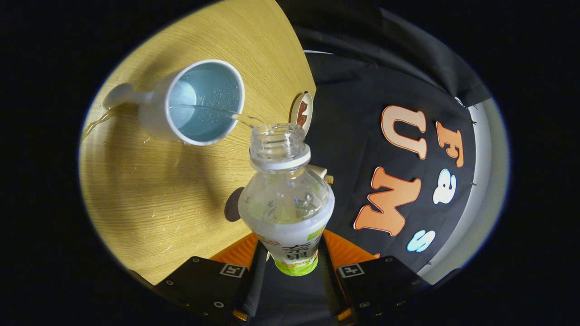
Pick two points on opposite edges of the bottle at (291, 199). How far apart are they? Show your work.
True span ≈ 5.9 cm
Endpoints: (243, 190), (333, 207)
Apparent span = √((333 - 243)² + (207 - 190)²) = 92 px
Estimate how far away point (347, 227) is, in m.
0.631
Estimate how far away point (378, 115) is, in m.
0.632
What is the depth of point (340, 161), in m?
0.668
